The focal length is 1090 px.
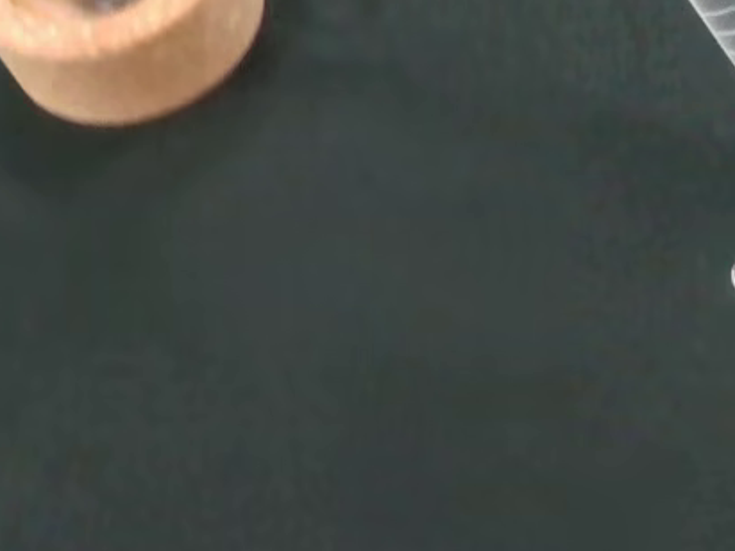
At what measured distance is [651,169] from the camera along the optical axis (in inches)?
10.78

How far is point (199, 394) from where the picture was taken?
0.869 feet

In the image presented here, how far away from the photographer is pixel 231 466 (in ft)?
0.83

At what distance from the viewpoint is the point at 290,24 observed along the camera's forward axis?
317 mm

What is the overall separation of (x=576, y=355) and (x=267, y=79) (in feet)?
0.39

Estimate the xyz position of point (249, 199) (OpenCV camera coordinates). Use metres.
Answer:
(-0.031, -0.020, 0.290)

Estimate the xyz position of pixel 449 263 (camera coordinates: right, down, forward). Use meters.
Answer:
(0.020, -0.003, 0.271)

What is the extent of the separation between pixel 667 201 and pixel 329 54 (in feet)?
0.34

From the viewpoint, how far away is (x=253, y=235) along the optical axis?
0.28 metres

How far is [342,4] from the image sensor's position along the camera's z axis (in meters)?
0.32

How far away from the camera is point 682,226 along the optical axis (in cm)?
26.5

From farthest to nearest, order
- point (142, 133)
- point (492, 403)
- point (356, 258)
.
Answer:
point (142, 133) > point (356, 258) > point (492, 403)

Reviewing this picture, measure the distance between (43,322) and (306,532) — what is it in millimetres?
92

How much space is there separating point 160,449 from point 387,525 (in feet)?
0.19

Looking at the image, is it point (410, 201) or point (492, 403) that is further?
point (410, 201)

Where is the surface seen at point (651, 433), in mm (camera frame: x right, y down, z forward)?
(63, 35, 242)

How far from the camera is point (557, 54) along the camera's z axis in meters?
0.30

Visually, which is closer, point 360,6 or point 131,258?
point 131,258

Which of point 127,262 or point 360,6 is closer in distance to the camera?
point 127,262

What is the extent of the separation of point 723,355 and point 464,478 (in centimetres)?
6.4

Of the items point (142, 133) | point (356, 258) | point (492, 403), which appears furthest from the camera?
point (142, 133)

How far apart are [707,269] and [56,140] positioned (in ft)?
0.59

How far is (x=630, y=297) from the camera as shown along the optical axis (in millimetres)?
258
